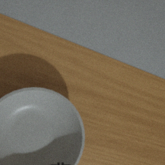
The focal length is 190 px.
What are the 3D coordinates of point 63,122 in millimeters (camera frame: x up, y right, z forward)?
(-48, -23, 224)

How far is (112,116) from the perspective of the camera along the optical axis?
0.26 meters

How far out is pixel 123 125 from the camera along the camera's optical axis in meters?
0.26

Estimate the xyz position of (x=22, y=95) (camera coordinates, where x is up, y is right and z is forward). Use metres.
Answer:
(-0.015, -0.065, 0.200)

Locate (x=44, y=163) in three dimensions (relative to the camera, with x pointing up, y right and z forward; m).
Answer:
(-0.096, -0.045, 0.219)

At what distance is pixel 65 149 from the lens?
0.728 ft

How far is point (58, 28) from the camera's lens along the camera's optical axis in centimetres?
23.1

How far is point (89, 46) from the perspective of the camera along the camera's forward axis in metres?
0.24

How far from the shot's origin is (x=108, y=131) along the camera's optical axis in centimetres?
25.7

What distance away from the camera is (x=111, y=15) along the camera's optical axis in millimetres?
255

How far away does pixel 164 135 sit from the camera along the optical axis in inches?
11.31

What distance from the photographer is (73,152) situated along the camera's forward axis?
8.49 inches
